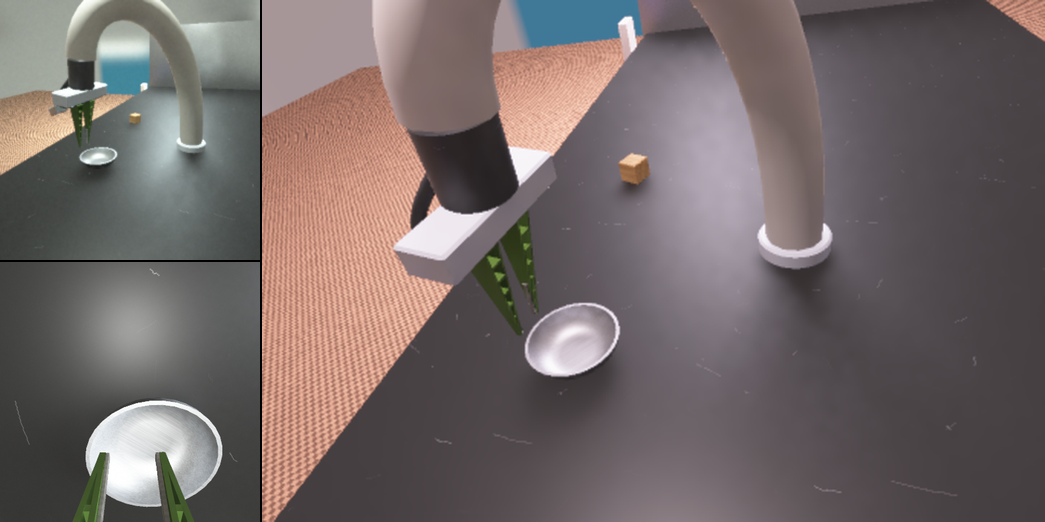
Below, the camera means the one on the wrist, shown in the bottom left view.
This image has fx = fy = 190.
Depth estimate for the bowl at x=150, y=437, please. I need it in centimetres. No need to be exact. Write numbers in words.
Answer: seventeen centimetres
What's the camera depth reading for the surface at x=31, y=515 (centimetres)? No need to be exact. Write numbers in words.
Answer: twenty-one centimetres
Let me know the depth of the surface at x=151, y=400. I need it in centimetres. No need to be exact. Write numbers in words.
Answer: thirteen centimetres
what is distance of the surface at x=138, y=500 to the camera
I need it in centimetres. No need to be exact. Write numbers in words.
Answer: seventeen centimetres
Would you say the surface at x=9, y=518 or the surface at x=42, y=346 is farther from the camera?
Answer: the surface at x=9, y=518
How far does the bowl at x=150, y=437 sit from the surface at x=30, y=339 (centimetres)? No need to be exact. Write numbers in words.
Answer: twelve centimetres
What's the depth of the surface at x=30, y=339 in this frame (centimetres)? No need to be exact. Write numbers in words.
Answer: thirteen centimetres
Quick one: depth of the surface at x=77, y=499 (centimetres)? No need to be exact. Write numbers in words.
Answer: twenty centimetres
